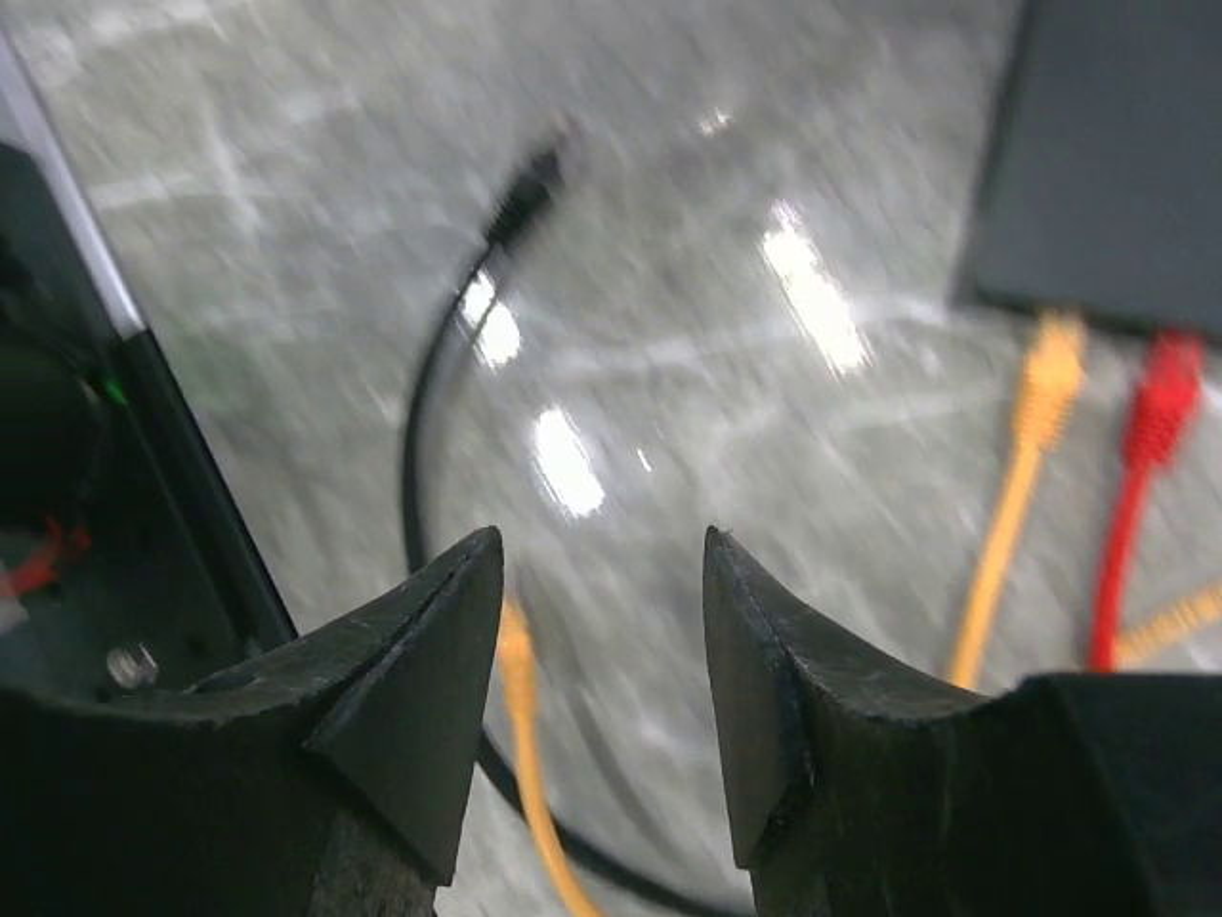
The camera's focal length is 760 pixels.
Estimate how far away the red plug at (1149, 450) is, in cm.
19.7
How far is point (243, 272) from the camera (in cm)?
25.1
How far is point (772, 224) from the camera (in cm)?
22.1
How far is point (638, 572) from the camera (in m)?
0.229
